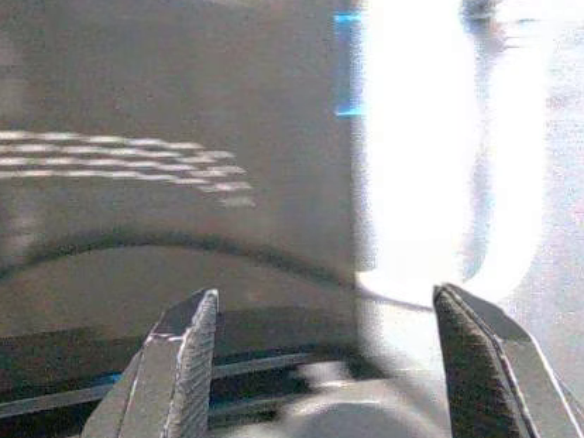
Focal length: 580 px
1. I'd like the distance from the camera to the surface at (319, 399). Report lengths in cm. Tell me briefly.
Close to 31.2 centimeters.
2. Looking at this photo, what's the depth of the surface at (445, 106) in cm? Tell me briefly.
Close to 54.3 centimeters.
3. please estimate depth for the surface at (309, 74)
Report lengths in cm. Tell me briefly.
Somewhere near 31.9 centimeters.
4. camera to the surface at (206, 31) distance pls
Report lengths in cm. Answer in a sentence.
The camera is 29.0 centimeters from the surface at (206, 31).
